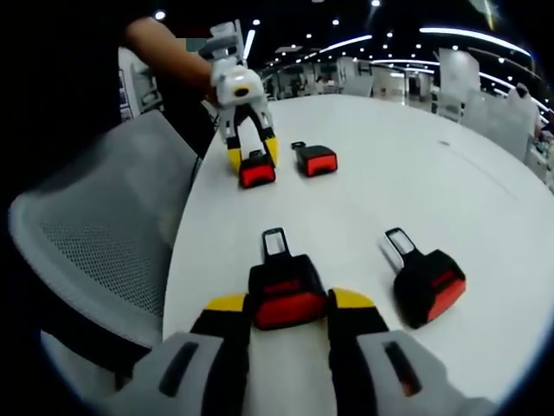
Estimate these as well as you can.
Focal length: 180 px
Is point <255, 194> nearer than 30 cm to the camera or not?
yes
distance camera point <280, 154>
34.9 cm
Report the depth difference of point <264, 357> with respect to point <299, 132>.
-36.8 cm
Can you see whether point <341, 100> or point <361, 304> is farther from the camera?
point <341, 100>
